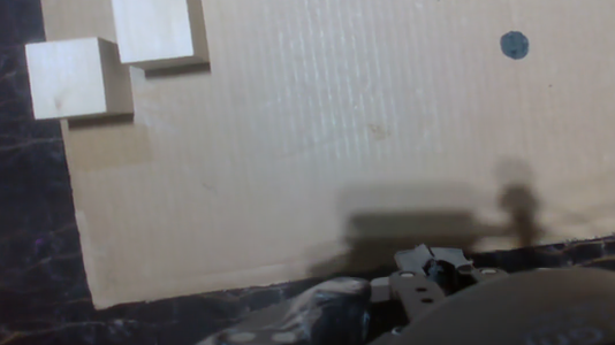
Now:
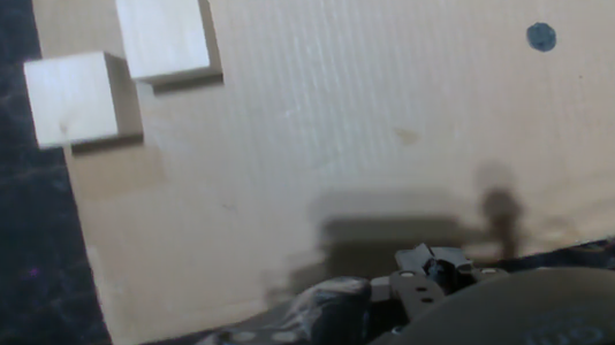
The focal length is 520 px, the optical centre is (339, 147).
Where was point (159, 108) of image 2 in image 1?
[149, 91]
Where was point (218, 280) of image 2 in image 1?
[195, 253]
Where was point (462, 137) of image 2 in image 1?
[431, 136]
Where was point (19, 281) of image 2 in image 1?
[15, 241]
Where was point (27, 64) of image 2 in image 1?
[28, 46]
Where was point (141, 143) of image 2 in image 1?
[131, 121]
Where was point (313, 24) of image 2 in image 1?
[297, 21]
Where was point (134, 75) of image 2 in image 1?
[123, 60]
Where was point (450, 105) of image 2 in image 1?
[422, 105]
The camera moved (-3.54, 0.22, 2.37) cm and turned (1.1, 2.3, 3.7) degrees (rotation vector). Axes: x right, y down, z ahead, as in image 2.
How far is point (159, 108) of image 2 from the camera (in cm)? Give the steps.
Match in image 1: (149, 91)
Lens distortion: small
Corrected for the turn = (149, 91) rotated by (-1.1, -2.3, -3.7) degrees = (122, 113)
Shift in x = 122 - 159 = -37 px
Pixels from centre = 122 - 339 = -217 px
Depth = (focal length · move right - pixels from centre · move ahead) / shift = (520 · (-3.54) - (-217) · 2.37) / (-37) = (-1840.8 - (-514.29)) / (-37) = -1326.51 / (-37) = 35.9 cm
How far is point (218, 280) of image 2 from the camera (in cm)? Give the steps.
Match in image 1: (195, 253)
Lens distortion: small
Corrected for the turn = (195, 253) rotated by (-1.1, -2.3, -3.7) degrees = (179, 275)
Shift in x = 179 - 218 = -39 px
Pixels from centre = 179 - 339 = -160 px
Depth = (focal length · move right - pixels from centre · move ahead) / shift = (520 · (-3.54) - (-160) · 2.37) / (-39) = (-1840.8 - (-379.2)) / (-39) = -1461.6 / (-39) = 37.5 cm
